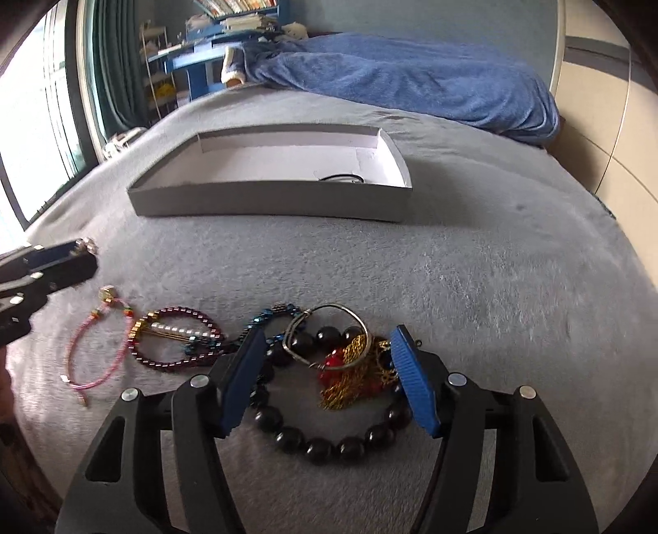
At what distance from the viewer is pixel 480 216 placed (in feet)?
0.807

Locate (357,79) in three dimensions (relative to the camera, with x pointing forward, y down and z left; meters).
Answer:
(0.736, -0.703, -0.118)

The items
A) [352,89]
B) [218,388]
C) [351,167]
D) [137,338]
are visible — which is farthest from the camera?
[352,89]

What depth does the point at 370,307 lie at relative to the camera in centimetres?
16.2

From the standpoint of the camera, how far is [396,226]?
0.222 meters

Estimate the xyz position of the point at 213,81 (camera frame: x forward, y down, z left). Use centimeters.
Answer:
(146.7, -152.3, 90.8)

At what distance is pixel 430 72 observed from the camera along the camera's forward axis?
0.689 metres

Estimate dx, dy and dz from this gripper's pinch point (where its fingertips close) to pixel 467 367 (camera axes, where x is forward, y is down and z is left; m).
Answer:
(0.001, 0.024, -0.086)

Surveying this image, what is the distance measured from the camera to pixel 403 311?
160 millimetres

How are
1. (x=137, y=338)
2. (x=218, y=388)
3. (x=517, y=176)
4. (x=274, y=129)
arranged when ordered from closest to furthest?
1. (x=218, y=388)
2. (x=137, y=338)
3. (x=274, y=129)
4. (x=517, y=176)

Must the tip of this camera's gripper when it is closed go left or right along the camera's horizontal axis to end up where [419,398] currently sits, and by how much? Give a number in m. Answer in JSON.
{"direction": "right", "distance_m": 0.031}

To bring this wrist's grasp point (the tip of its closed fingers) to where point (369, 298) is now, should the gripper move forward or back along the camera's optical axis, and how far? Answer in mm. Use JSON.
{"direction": "forward", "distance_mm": 38}

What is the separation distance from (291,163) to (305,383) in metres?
0.268

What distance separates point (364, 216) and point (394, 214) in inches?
1.06

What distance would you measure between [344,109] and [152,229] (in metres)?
0.572

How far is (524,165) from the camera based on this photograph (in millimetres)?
441

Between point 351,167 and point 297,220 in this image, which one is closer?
point 297,220

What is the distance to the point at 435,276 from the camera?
7.16 inches

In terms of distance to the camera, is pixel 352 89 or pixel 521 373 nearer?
pixel 521 373

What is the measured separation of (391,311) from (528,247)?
7.75 inches

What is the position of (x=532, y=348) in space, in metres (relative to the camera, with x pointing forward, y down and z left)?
(0.135, 0.058, -0.153)

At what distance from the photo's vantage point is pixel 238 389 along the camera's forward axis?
2.98 inches

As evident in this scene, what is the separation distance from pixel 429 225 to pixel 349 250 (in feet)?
0.295

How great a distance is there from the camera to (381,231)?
216 millimetres

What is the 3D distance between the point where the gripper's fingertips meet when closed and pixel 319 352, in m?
0.015

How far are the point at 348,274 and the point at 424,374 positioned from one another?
0.110 metres

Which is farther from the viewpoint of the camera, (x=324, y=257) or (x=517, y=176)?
(x=517, y=176)
